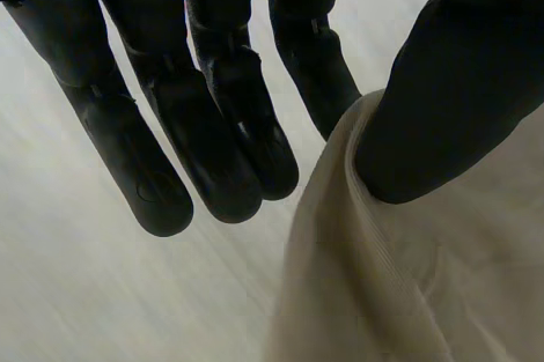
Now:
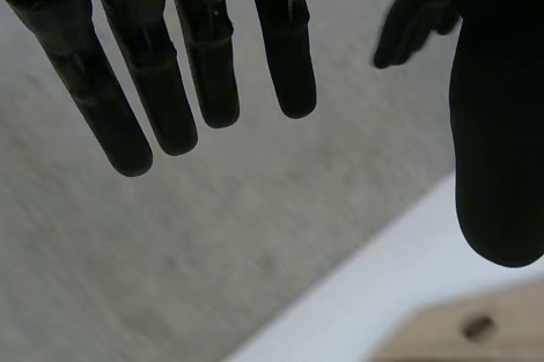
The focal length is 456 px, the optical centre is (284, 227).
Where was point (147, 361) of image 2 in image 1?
out of view
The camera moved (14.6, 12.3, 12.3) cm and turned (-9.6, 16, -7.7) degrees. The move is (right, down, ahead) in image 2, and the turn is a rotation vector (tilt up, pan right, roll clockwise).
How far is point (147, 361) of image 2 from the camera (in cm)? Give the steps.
Match in image 1: out of view, so can't triangulate
Estimated depth ≈ 56.1 cm
